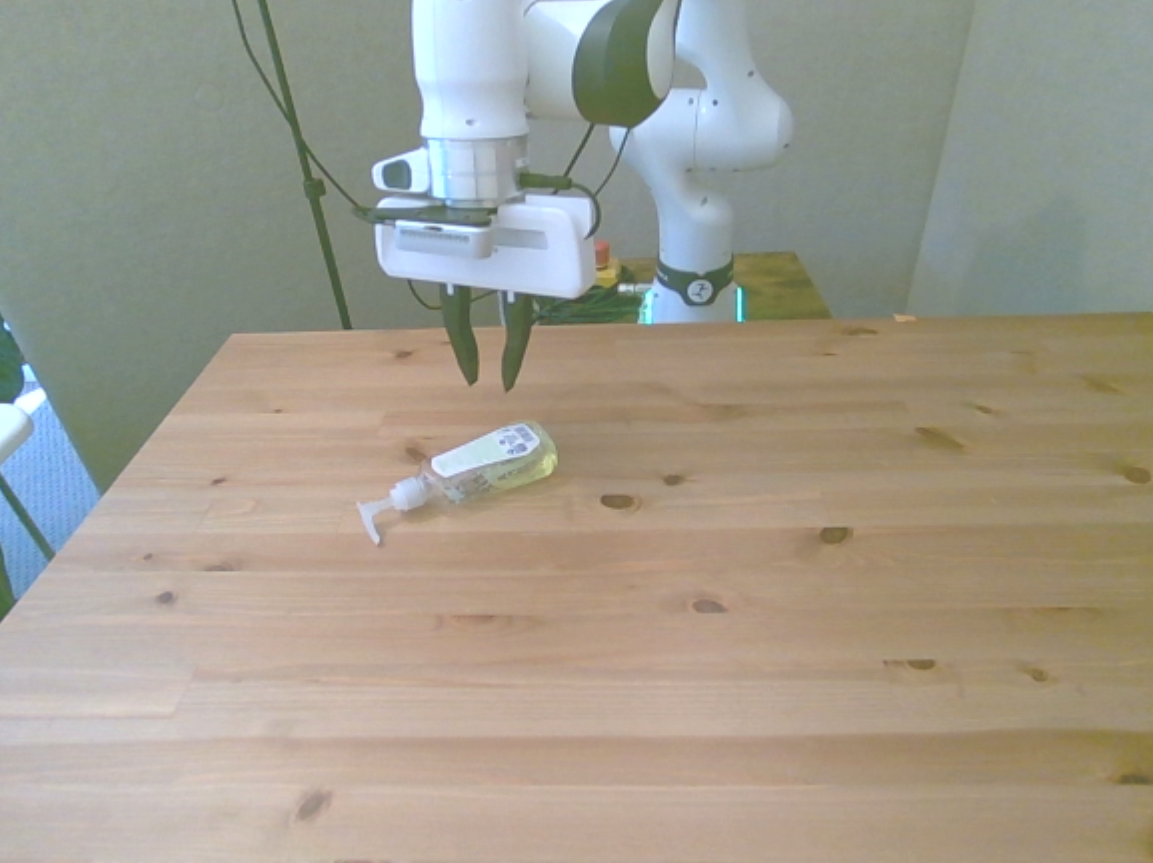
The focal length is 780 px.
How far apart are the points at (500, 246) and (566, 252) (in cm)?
6.0
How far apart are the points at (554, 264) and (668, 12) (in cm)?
22.9
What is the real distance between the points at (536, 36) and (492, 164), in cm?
11.3
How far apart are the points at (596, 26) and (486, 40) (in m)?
0.09
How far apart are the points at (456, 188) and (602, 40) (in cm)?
15.8
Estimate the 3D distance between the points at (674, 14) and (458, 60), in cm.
20.9
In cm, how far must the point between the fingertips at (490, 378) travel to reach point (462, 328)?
5.5
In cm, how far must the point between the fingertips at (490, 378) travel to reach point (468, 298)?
7.8
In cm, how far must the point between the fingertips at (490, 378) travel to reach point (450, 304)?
7.9
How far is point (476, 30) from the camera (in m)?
0.57
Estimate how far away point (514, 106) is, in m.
0.61
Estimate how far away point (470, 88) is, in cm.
58.2
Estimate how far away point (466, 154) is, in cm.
60.0
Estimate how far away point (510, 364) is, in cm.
70.4
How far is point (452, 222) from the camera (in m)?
0.66
